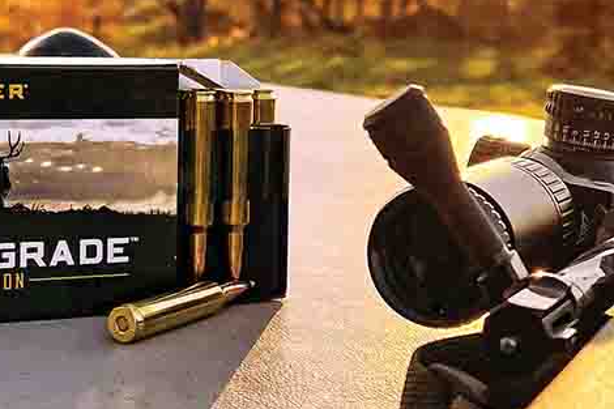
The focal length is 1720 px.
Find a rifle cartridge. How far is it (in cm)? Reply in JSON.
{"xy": [235, 173], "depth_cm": 74.4}
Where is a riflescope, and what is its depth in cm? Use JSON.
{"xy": [507, 196], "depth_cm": 63.7}
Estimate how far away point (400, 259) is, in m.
0.626
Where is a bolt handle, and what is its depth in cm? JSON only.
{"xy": [435, 171], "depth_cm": 56.2}
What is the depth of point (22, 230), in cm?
71.0
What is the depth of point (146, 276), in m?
0.738
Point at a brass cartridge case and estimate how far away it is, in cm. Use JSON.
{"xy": [200, 171], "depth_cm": 73.6}
